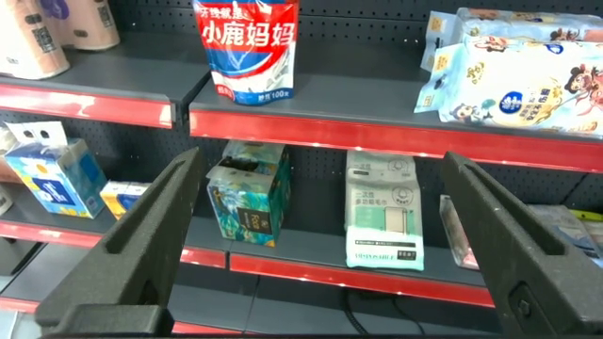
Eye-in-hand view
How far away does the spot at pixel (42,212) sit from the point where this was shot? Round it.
77 centimeters
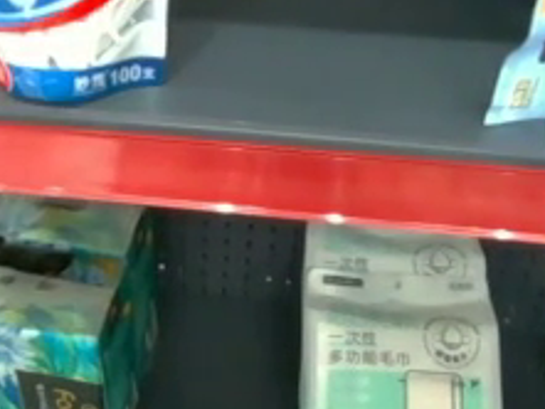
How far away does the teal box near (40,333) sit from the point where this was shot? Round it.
58 centimeters
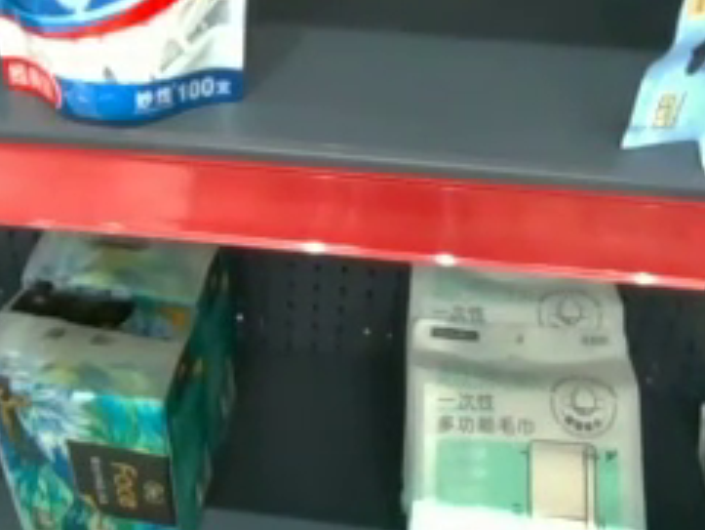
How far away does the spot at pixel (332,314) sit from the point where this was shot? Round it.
87 centimeters
